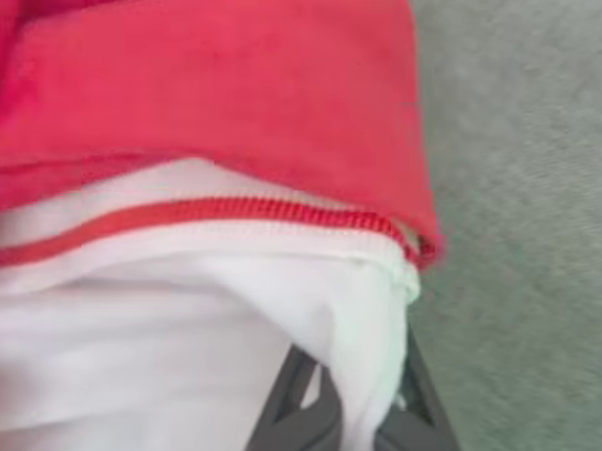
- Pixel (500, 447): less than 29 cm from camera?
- Yes.
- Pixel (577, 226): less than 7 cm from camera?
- No.
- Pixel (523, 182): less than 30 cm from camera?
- Yes.
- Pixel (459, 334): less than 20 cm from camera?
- Yes.
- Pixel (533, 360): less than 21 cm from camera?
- Yes.
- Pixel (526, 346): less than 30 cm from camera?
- Yes.
